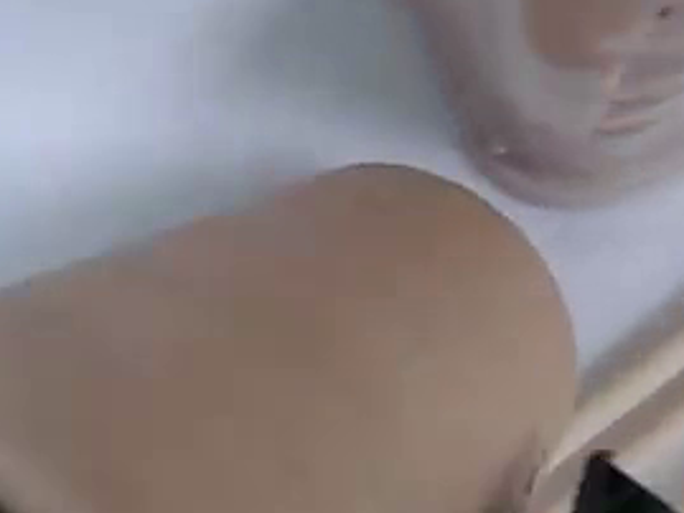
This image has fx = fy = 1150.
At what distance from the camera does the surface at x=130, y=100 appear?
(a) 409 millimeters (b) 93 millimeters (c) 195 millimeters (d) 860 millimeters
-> (c) 195 millimeters
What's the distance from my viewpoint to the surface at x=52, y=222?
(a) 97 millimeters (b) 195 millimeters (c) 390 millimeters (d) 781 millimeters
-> (b) 195 millimeters
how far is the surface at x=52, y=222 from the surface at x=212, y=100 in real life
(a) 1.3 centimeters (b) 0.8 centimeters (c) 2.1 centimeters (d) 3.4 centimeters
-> (d) 3.4 centimeters
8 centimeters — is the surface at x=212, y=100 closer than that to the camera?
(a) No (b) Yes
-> (a) No
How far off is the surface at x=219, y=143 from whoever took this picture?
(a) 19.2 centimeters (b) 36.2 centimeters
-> (a) 19.2 centimeters
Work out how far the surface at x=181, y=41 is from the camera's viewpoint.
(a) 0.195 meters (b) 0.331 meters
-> (a) 0.195 meters
